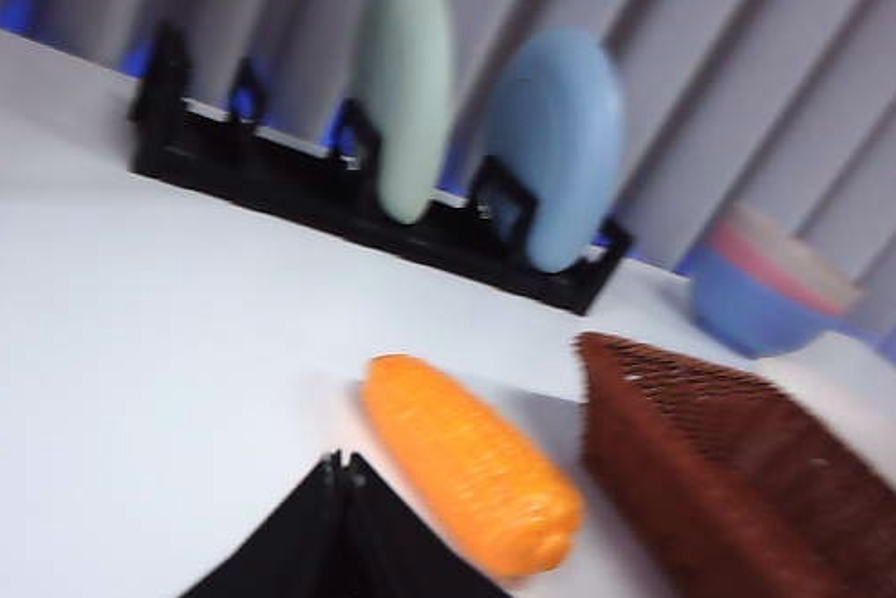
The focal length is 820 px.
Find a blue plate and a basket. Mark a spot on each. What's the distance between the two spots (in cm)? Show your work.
Blue plate: pixel (555, 120), depth ≈ 61.7 cm
Basket: pixel (828, 521), depth ≈ 44.7 cm
Gap in the image plane ≈ 27.9 cm
Depth gap = 61.7 − 44.7 = 17.0 cm
Distance = √(gap in the image plane² + depth gap²) = √(27.9² + 17.0²) = 32.7 cm
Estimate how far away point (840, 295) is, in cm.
75.1
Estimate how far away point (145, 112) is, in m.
0.567
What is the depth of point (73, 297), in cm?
39.1
